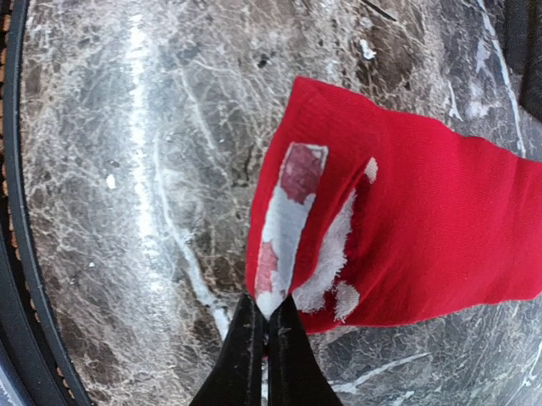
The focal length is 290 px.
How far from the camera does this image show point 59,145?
88 millimetres

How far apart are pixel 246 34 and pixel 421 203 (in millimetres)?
88

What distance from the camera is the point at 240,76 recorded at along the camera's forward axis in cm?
9.1

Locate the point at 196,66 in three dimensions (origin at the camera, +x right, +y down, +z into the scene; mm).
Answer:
(-23, -47, 89)

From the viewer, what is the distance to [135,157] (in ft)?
0.304

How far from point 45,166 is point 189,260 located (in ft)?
0.221

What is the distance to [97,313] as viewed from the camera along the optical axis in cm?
10.1

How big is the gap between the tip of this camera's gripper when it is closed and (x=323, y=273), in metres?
0.024

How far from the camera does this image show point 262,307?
0.230 feet

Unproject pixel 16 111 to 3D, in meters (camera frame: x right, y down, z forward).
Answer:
(-0.098, -0.037, 0.083)

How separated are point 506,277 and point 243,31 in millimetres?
169

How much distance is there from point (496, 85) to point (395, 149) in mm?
78

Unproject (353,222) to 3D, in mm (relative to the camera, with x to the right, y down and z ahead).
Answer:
(31, 6, 94)

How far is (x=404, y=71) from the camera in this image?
96mm

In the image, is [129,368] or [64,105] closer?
[64,105]

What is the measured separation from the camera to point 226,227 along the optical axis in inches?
3.95

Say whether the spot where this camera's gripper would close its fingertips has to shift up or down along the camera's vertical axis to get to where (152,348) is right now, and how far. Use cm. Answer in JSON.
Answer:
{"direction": "down", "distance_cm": 3.1}

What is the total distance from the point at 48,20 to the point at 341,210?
0.135 meters

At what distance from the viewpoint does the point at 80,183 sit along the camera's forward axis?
0.301 feet

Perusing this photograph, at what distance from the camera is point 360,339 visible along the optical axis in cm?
11.6

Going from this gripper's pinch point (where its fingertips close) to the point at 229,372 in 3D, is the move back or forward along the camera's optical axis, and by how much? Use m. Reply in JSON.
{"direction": "back", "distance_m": 0.034}

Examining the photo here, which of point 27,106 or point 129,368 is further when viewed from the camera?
point 129,368

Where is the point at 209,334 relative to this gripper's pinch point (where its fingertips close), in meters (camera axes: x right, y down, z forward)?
(-0.022, 0.023, 0.027)

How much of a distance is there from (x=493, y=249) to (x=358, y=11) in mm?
122
